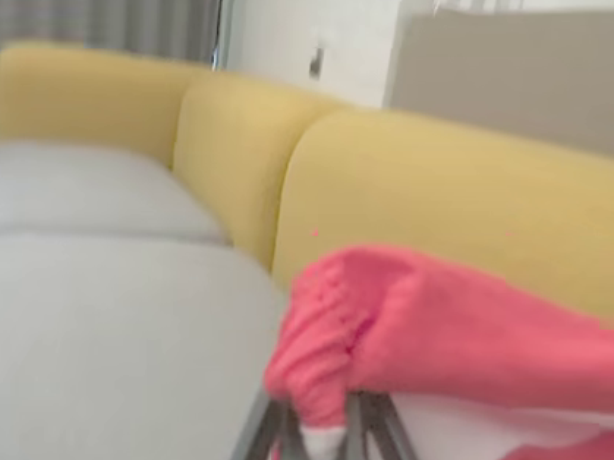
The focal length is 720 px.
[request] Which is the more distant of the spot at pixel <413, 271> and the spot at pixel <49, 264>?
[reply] The spot at pixel <49, 264>
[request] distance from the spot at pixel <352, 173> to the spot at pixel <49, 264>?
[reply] About 52.2 cm
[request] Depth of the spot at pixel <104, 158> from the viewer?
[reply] About 234.1 cm
